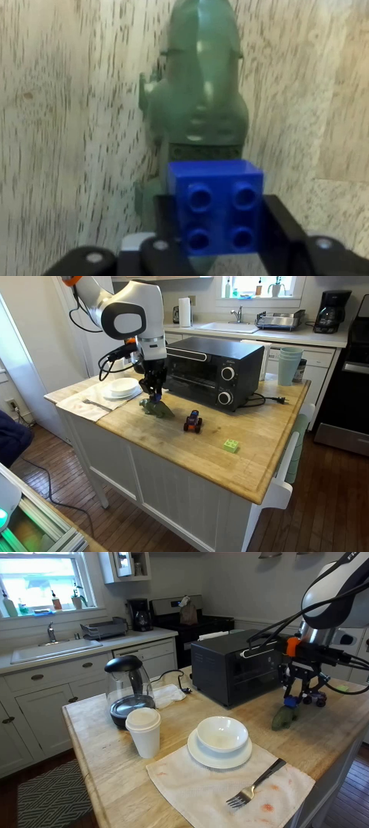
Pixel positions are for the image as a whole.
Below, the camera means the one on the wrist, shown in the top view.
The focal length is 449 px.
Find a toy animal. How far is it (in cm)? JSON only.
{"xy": [200, 101], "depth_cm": 17.7}
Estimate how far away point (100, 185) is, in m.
0.239
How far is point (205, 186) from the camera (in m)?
0.158
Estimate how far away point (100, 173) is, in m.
0.238
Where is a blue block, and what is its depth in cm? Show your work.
Location: (216, 207)
Edges: (215, 160), (218, 255)
Size in the image = √((218 - 215)² + (255 - 160)²) = 95 px
Actual size ≈ 3.5 cm
Depth = focal length · actual size / size in the image = 449 · 3.5 / 95 = 16.5 cm
